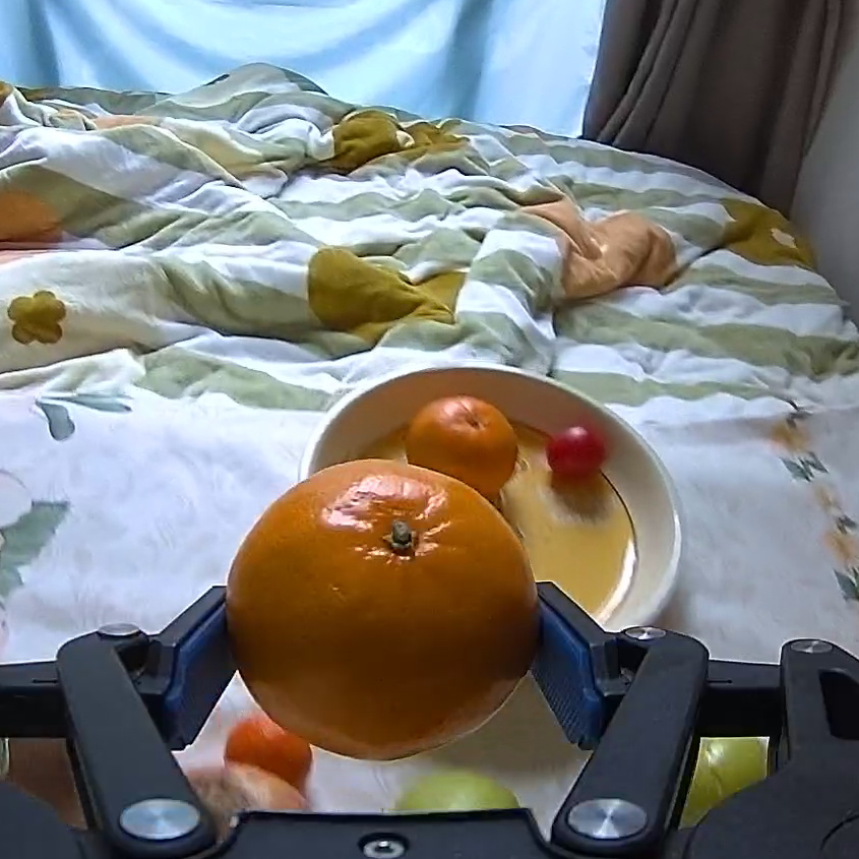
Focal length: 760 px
Since the small red tomato at (x=577, y=449) won't move, the orange at (x=380, y=592) must go to the right in the image to meet it.
Horizontal move in the image needed to bring the bowl at (x=538, y=404) to the orange at (x=380, y=592): left.
Pushing the bowl at (x=538, y=404) to the orange at (x=380, y=592) moves it, in depth from the camera, closer
